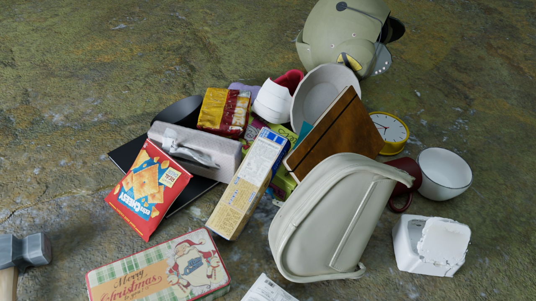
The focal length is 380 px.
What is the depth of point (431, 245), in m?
0.622
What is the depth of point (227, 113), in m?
0.769
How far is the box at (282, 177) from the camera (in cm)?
79.9
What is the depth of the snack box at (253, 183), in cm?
69.4
